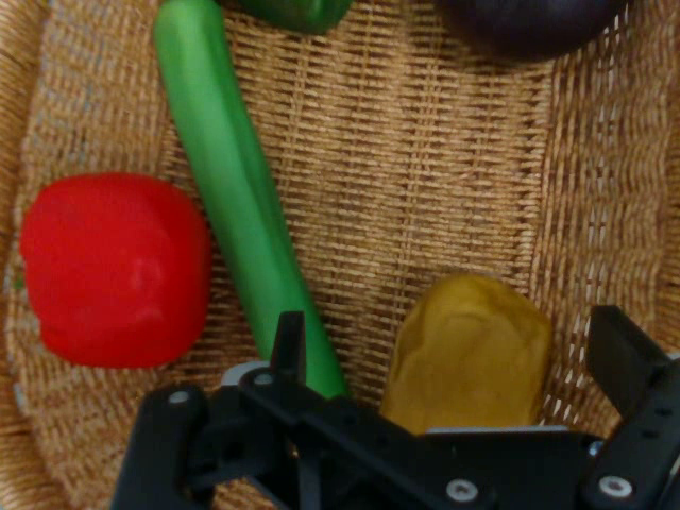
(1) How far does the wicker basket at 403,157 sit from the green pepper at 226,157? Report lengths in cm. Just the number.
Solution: 8
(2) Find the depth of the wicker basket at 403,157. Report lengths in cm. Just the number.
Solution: 29
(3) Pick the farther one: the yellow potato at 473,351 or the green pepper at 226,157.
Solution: green pepper
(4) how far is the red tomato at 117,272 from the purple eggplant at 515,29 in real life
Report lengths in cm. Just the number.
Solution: 17
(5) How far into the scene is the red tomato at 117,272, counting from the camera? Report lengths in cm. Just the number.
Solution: 23
